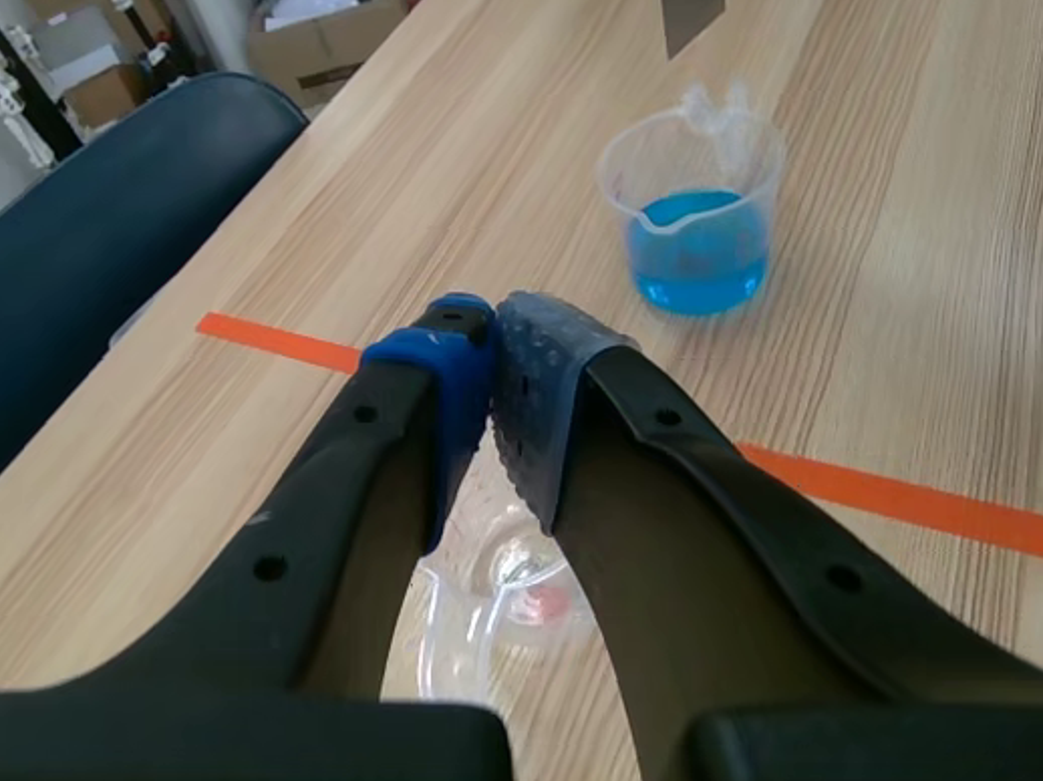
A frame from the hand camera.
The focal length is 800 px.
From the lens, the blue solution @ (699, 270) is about 16.2 inches away.
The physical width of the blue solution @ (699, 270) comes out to 2.8 inches.
